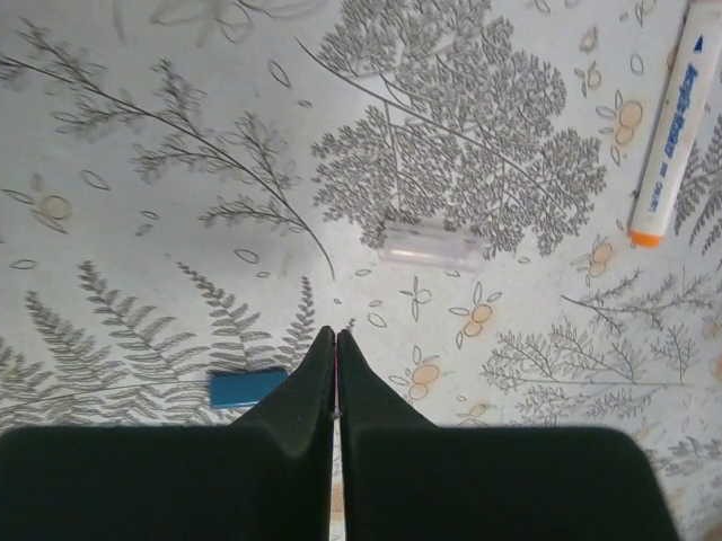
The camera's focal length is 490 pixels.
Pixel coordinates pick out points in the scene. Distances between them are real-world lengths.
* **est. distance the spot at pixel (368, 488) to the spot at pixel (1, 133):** 14.0 cm
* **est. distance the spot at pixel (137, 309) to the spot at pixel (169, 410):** 4.7 cm
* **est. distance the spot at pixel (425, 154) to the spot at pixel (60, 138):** 11.2 cm
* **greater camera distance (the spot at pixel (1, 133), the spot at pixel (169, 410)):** The spot at pixel (169, 410)
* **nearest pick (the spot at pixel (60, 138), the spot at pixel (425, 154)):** The spot at pixel (60, 138)
